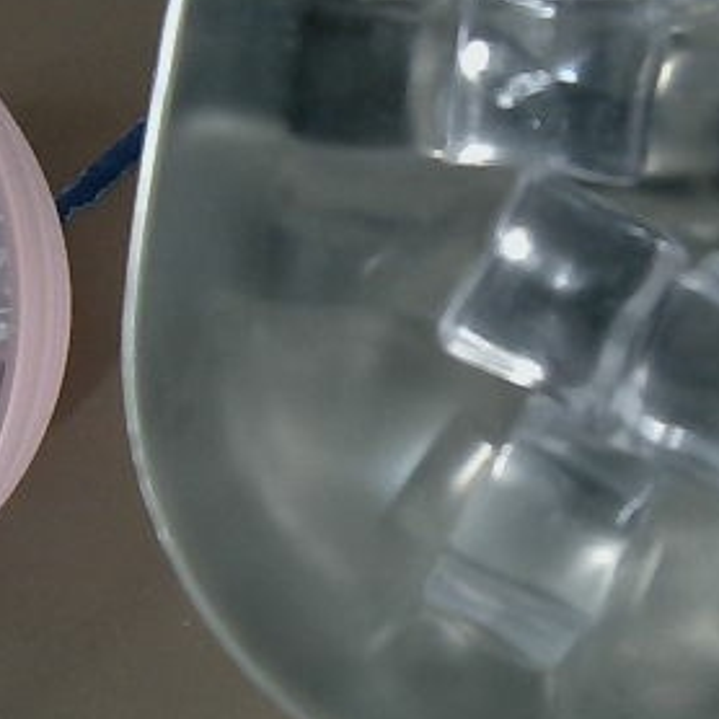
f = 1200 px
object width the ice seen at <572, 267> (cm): 1.8
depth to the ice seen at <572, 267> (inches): 5.7
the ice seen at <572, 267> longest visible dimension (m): 0.025
